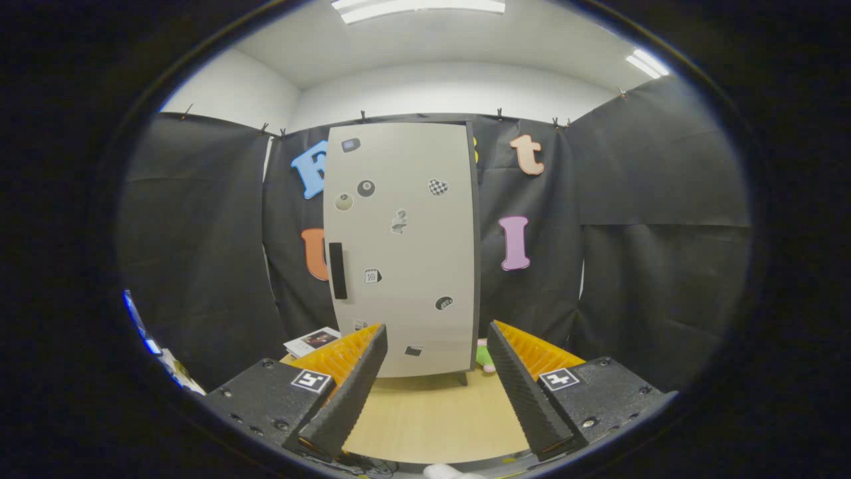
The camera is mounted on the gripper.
the tall pale grey shoe cabinet at (401,245) / the booklet at (312,341) distance	70.5 cm
estimated width of the tall pale grey shoe cabinet at (401,245)	29.0 cm
closer: the booklet at (312,341) or the black vertical handle at (338,269)	the black vertical handle
estimated depth of the tall pale grey shoe cabinet at (401,245)	38.5 cm
